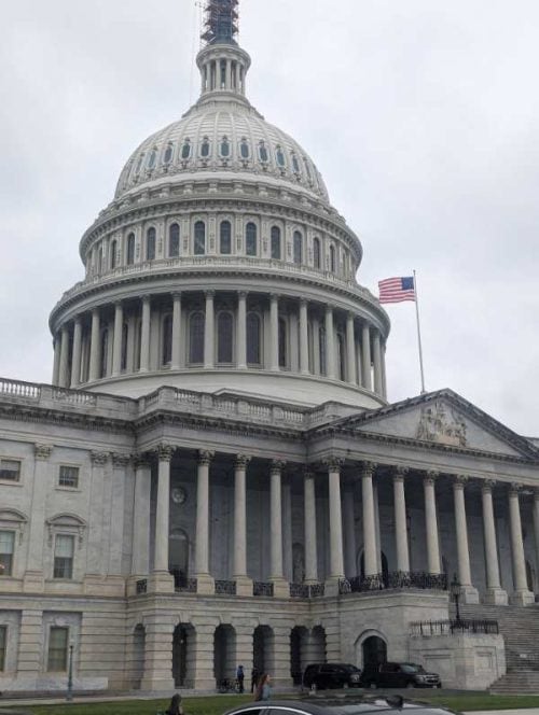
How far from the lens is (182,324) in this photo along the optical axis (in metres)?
74.4

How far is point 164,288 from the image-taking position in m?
74.5

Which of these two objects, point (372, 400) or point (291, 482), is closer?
point (291, 482)

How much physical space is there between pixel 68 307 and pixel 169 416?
28427 mm

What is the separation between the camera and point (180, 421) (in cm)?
5541

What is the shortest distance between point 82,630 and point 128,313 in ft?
102

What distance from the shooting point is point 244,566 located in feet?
182

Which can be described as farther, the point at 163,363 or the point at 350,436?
the point at 163,363

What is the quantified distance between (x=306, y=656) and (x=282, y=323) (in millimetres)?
29394

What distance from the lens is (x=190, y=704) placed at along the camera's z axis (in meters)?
36.7

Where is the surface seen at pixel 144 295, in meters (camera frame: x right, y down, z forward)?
(-9.78, -4.87, 74.81)

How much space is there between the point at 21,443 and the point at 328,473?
18.8m

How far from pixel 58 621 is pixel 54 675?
2.83 metres

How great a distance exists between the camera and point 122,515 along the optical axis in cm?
5566

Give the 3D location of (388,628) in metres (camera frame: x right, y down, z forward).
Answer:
(6.35, 14.45, 50.75)

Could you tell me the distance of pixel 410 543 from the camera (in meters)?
67.7

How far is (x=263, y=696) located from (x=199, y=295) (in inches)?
2089

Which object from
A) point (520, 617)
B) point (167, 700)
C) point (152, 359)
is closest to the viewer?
point (167, 700)

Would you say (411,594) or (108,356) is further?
(108,356)

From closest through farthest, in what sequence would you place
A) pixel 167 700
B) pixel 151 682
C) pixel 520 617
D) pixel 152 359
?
pixel 167 700
pixel 151 682
pixel 520 617
pixel 152 359

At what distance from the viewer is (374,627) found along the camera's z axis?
5162cm

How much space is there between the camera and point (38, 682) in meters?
50.1

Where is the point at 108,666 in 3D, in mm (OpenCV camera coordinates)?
(-8890, 17037, 52531)
